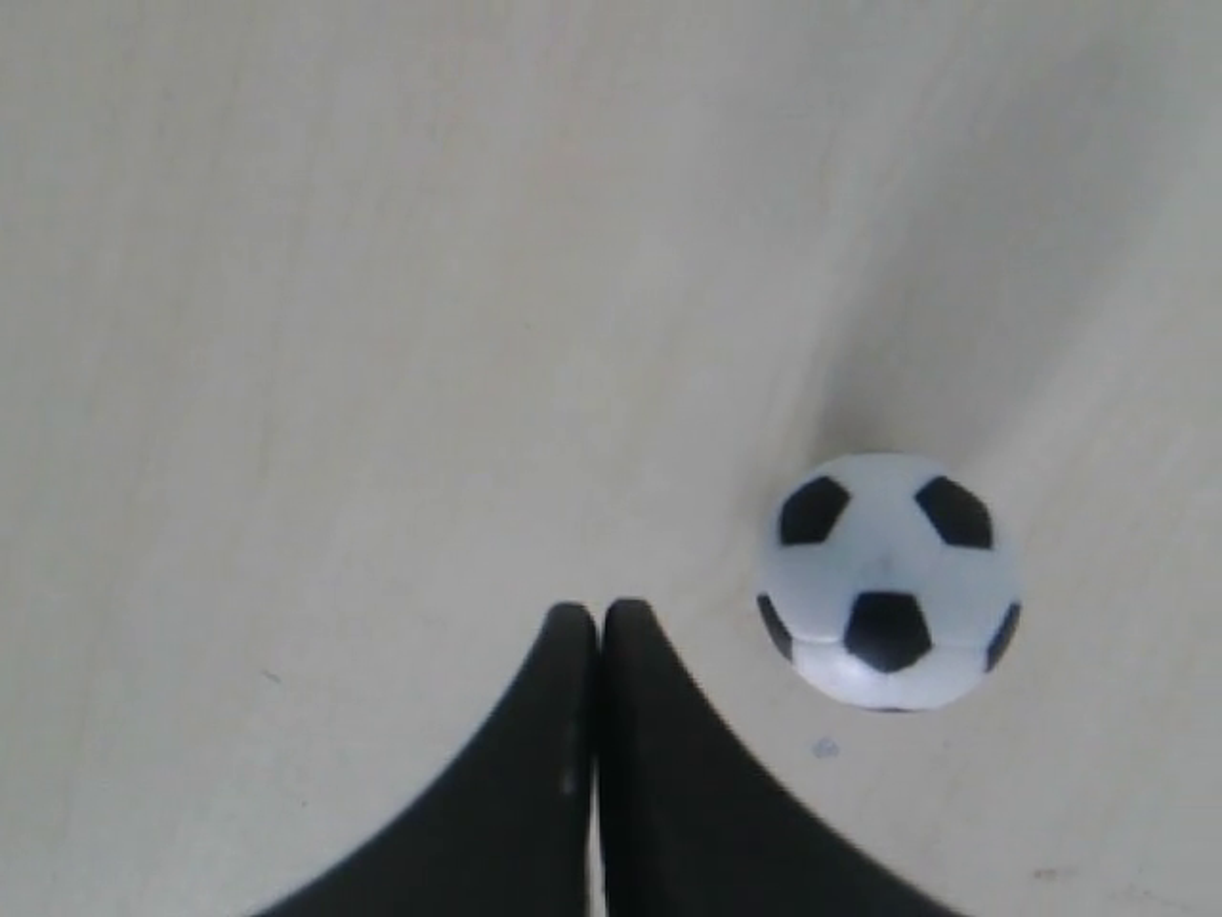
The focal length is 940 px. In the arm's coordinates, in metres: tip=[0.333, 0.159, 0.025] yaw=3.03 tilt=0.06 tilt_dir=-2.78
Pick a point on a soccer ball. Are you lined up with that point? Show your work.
Soccer ball: at (888, 583)
Going straight down, the gripper lands at: (593, 563)
Offset right in the image ≈ 0.033 m
Offset up in the image ≈ 0.015 m, after correcting for the viewing angle (in raw pixels, the point is below the landing spot)
Image right, in the arm's axes = (cos(yaw), sin(yaw)) = (cos(3.03), sin(3.03)) = (-0.994, 0.111)
Image up, in the arm's axes = (-sin(yaw), cos(yaw)) = (-0.111, -0.994)
Move = offset right · image right + offset up · image up = 0.033 · (-0.994, 0.111) + 0.015 · (-0.111, -0.994) = (-0.034, -0.011) m
Target = tip + move = (0.333, 0.159) + (-0.034, -0.011) = (0.299, 0.148) m
Distance to move = √((-0.034)² + (-0.011)²) = 0.036 m
Lined up (within 0.02 m)? 0.036 ≥ 0.02, so no
